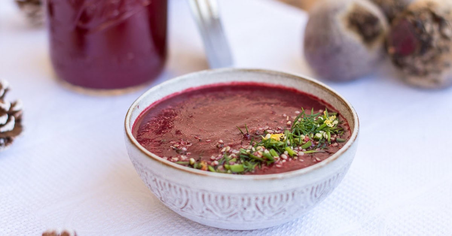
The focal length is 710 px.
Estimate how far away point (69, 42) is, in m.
0.586
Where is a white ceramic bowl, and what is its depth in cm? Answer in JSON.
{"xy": [241, 189], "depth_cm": 38.8}
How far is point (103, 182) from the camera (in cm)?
49.5
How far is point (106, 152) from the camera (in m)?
0.532
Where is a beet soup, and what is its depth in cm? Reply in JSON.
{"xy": [242, 129], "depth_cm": 45.7}
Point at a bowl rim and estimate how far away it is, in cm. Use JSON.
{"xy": [243, 176], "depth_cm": 38.5}
